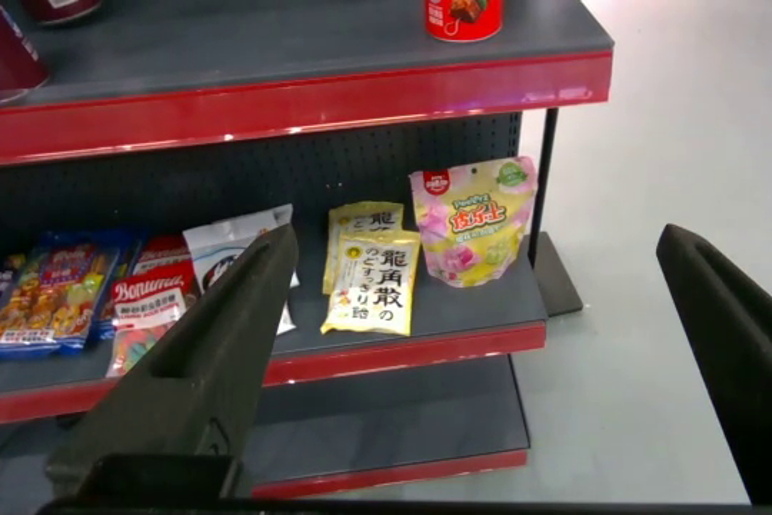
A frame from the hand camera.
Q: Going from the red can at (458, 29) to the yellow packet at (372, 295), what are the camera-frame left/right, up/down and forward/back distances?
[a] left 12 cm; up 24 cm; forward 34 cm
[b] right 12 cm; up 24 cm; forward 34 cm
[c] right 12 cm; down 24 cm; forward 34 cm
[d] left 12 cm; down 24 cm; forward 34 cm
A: d
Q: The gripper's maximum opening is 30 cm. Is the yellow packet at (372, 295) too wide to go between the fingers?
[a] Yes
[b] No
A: b
